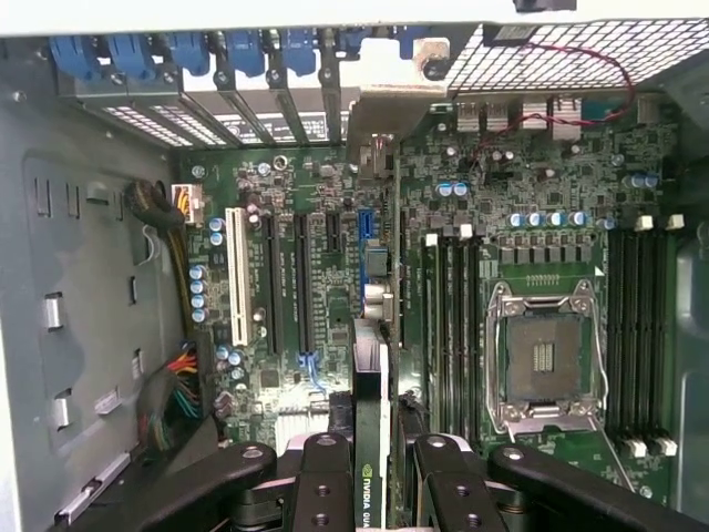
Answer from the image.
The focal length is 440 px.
Let me know the depth of pixel (699, 236).
a. 12 cm b. 59 cm c. 27 cm
=> c
Let me know the depth of the empty processor socket located at (543, 355).
a. 18 cm b. 29 cm
=> b
Let me know the depth of the motherboard located at (310, 200).
a. 40 cm b. 58 cm c. 83 cm d. 28 cm
=> d
Let me know the depth of the gpu located at (369, 382).
a. 13 cm b. 6 cm
=> a
Let me know the depth of pixel (164, 41).
a. 16 cm b. 2 cm c. 4 cm d. 8 cm
=> a
Let me know the depth of pixel (707, 391).
a. 27 cm b. 15 cm
=> a
What's the range from the camera to pixel (320, 355)?
a. 44 cm b. 29 cm
=> b
How far from the camera would you say pixel (113, 129) is?
a. 45 cm b. 10 cm c. 21 cm d. 97 cm
=> c
